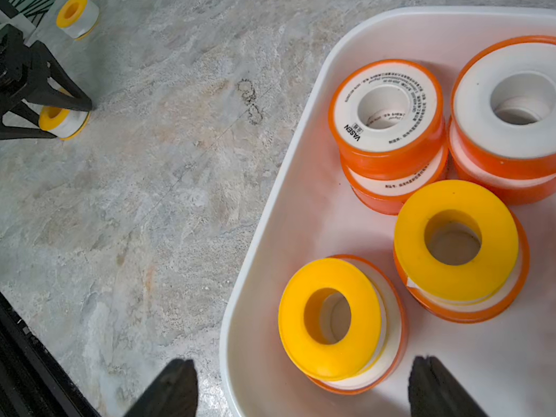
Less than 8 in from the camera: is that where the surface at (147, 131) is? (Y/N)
N.
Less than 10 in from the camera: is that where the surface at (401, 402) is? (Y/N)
Y.
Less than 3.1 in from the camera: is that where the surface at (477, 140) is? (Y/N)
N.
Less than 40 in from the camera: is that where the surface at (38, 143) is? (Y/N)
Y.
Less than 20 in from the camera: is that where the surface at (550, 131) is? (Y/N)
Y.
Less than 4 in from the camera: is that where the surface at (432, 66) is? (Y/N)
N.
